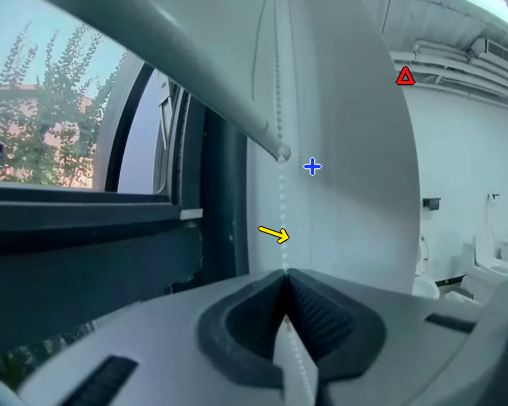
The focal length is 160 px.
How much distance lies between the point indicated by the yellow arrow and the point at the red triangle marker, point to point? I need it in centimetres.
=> 242.7 centimeters.
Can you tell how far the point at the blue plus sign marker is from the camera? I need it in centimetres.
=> 18.4 centimeters.
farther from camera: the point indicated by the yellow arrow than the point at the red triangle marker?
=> Nope.
